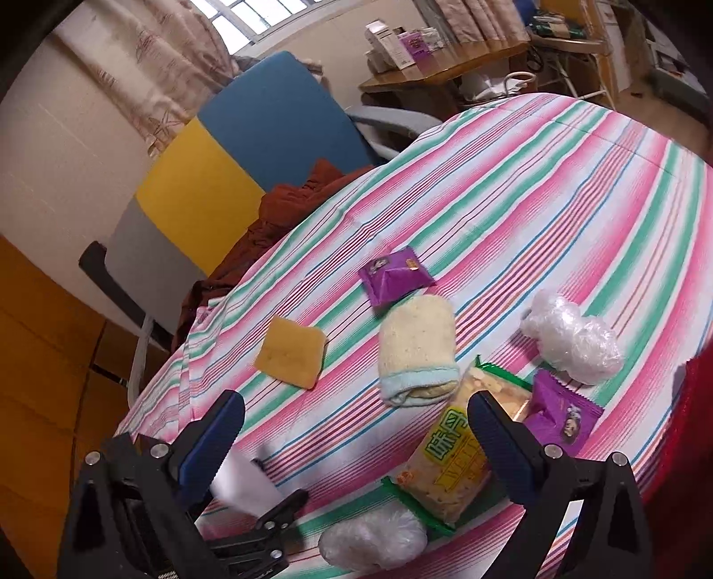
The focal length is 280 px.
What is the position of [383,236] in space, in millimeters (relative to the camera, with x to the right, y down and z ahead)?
(33, -87, 307)

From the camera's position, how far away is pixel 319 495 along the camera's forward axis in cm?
19.2

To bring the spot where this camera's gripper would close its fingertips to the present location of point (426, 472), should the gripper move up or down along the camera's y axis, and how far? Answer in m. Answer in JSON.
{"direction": "down", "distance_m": 0.062}

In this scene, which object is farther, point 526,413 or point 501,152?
point 501,152

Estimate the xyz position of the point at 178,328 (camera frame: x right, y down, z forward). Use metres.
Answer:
(-0.510, 0.047, 0.675)

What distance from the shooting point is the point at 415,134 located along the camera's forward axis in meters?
0.45

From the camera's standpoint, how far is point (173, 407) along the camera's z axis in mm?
400

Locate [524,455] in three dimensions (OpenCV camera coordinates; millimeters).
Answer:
(51, 43, 63)

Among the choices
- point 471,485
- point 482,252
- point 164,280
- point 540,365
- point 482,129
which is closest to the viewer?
point 471,485

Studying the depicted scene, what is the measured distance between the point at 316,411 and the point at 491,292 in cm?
18.6

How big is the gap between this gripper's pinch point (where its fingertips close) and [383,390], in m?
0.06

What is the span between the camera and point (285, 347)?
262mm

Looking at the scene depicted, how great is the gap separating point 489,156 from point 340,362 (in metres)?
0.31

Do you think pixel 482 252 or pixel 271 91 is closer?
pixel 482 252

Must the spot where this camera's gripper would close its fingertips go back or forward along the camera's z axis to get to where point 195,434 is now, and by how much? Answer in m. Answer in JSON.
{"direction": "back", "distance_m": 0.057}

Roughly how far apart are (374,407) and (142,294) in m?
1.17

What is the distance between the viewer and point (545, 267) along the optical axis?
18.5 centimetres

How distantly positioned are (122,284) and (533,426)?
4.441 feet

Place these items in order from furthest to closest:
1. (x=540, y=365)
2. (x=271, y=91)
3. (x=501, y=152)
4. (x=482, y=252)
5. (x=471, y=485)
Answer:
(x=271, y=91)
(x=501, y=152)
(x=482, y=252)
(x=540, y=365)
(x=471, y=485)

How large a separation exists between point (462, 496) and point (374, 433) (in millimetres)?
89

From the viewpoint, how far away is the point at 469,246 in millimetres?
238

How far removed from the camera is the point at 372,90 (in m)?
0.79

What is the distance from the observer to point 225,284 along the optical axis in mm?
672

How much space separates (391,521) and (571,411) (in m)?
0.12

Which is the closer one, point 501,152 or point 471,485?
point 471,485

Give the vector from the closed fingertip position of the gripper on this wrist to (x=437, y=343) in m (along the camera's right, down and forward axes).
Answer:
(0.053, -0.016, 0.045)

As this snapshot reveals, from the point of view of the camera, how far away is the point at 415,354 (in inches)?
6.78
